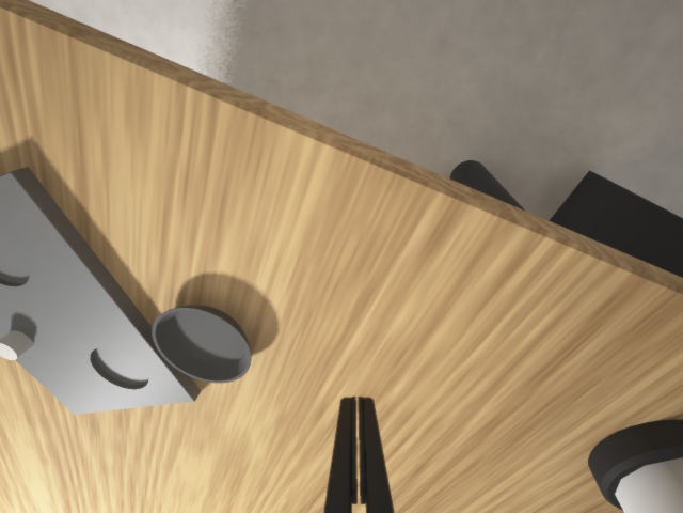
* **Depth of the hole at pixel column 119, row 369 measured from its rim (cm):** 0.5 cm
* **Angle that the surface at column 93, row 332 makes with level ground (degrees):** 0°
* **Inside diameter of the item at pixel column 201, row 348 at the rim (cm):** 6.5 cm
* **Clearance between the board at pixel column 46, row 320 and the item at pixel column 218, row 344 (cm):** 0.7 cm
